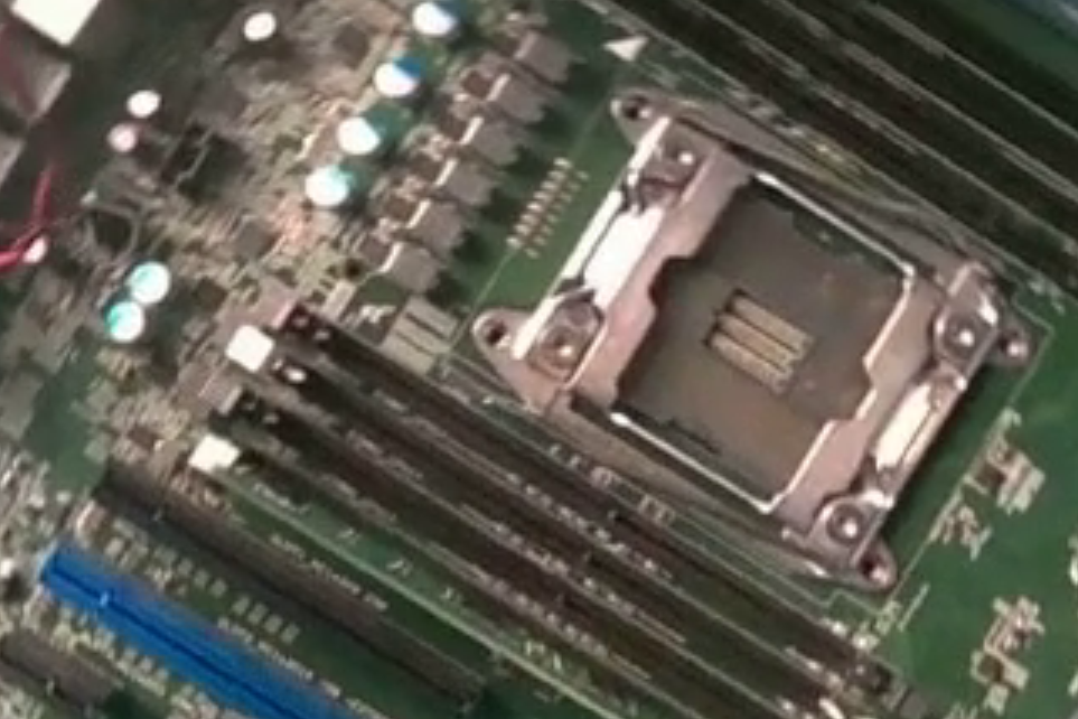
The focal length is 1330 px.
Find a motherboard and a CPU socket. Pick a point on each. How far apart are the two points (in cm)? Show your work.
Motherboard: at (609, 324), depth: about 27.4 cm
CPU socket: at (780, 354), depth: about 28.3 cm
Difference across the image: about 3.7 cm
Depth difference = 28.3 - 27.4 = 0.9 cm
Straight-line distance = sqrt(difference across the image^2 + depth difference^2) = sqrt(3.7^2 + 0.9^2) = 3.8 cm
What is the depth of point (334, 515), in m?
0.280
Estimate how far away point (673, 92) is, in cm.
28.3
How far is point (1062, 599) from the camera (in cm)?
28.5
